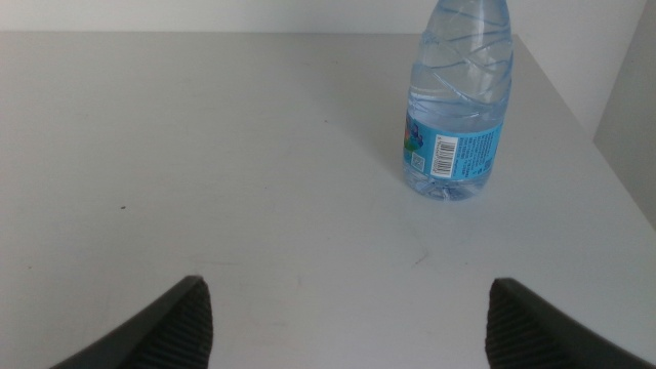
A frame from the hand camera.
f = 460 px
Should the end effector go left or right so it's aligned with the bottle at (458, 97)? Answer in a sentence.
To line up with the bottle at (458, 97), the gripper must shift right.
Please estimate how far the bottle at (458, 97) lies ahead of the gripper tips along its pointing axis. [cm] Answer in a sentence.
Moving straight along its axis, the tool tip reaches the level of the bottle at (458, 97) after 19.4 cm.
